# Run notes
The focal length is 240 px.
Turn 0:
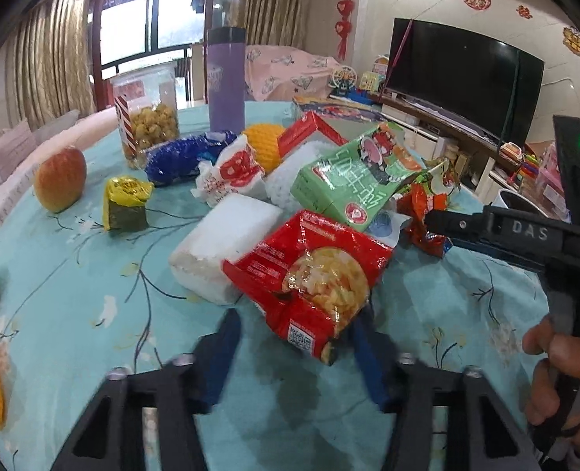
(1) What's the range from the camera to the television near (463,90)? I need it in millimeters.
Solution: 1013 millimetres
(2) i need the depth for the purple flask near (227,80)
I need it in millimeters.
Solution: 277 millimetres
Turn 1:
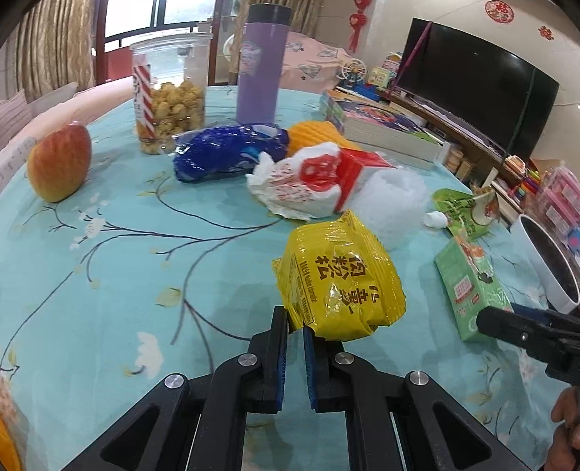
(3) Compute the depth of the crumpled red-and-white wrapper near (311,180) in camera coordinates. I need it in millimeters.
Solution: 192 millimetres
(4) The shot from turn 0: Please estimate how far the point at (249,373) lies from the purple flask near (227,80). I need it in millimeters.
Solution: 339 millimetres
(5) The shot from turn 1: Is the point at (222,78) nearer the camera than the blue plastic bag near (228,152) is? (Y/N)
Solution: N
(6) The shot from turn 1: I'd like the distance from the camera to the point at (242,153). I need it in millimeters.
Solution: 218 millimetres
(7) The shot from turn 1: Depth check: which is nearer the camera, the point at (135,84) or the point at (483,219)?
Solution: the point at (135,84)
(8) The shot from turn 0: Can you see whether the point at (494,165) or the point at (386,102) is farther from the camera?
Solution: the point at (386,102)
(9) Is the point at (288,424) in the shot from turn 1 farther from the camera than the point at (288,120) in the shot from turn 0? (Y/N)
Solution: N
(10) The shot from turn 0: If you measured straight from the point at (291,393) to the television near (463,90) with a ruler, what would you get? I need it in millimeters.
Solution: 1738 millimetres
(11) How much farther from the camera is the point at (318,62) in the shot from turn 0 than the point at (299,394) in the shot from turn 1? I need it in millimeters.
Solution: 1650 millimetres
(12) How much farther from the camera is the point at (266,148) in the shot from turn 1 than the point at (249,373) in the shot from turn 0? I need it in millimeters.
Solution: 105 millimetres
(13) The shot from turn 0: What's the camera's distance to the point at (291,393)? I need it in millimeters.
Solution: 111 millimetres
